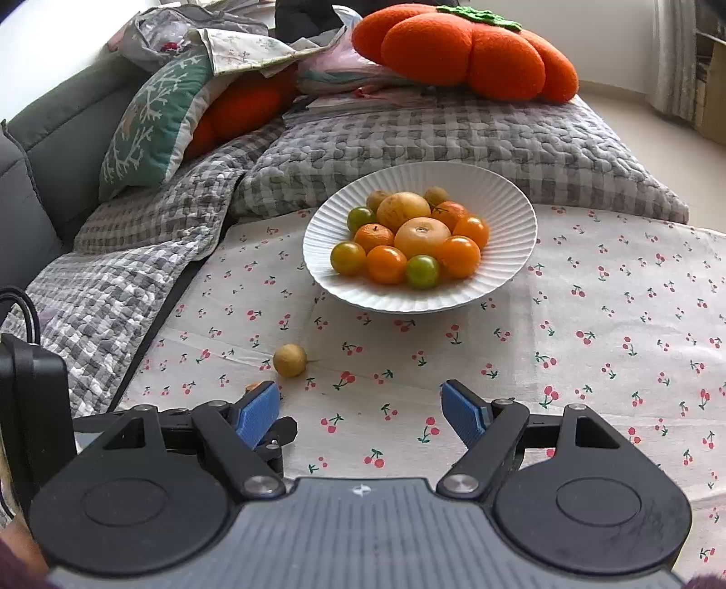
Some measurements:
Input: Please report the distance between the lens and pixel <216, 262>. (in m)
Output: 0.399 m
Input: What is the distance between the camera and pixel <306, 436>? (in m)
Output: 0.232 m
Input: Tell me the distance from the camera to pixel <546, 274>. (in m)
Output: 0.266 m
Input: Pixel <313, 147> closer than pixel <192, 332>?
Output: No
